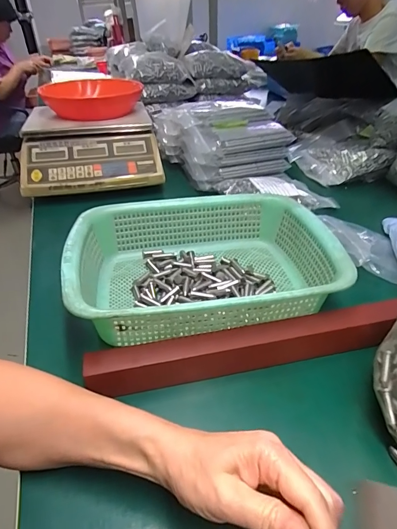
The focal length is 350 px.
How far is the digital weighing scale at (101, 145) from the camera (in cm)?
72.0
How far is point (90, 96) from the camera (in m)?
0.71
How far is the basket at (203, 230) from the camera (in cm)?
42.0
